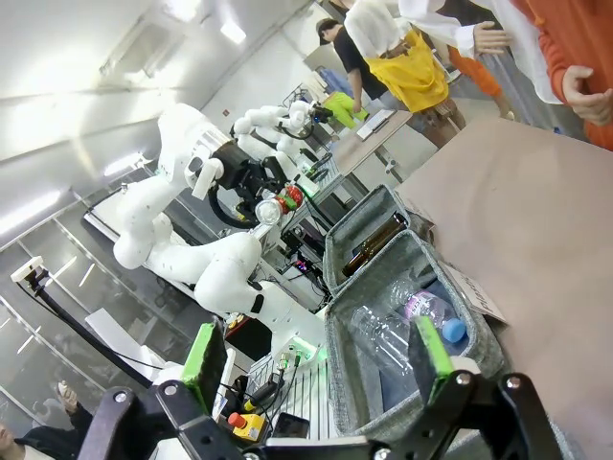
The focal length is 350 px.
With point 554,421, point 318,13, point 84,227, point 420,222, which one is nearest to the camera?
point 554,421

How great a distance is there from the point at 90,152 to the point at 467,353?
4111mm

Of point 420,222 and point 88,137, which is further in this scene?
point 88,137

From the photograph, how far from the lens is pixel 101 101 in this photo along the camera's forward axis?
266.8cm

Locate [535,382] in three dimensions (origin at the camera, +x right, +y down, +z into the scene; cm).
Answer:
(26.0, 16.5, 31.1)

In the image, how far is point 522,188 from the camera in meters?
0.556

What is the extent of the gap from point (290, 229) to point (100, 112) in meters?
2.225

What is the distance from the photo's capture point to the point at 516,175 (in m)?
0.590

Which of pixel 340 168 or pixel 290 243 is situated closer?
pixel 340 168

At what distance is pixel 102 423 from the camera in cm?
7.5

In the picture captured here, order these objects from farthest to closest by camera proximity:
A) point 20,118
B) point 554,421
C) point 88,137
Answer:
point 88,137 > point 20,118 > point 554,421

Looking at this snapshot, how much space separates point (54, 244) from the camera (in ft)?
10.188

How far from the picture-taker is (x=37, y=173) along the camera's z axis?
2.650m

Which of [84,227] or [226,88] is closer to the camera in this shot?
[84,227]

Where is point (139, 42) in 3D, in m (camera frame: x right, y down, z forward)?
(-1.406, -1.627, 2.357)

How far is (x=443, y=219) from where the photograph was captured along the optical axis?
702 millimetres

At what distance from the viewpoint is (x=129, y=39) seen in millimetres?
2179

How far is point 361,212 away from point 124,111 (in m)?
3.456

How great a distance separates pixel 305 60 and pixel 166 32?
3.232 meters

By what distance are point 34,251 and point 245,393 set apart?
322.2cm

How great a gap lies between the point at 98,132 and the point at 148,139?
4.325 ft

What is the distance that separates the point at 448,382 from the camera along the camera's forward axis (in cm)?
9.3

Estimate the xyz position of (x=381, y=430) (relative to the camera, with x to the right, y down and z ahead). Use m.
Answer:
(0.087, 0.226, 0.357)
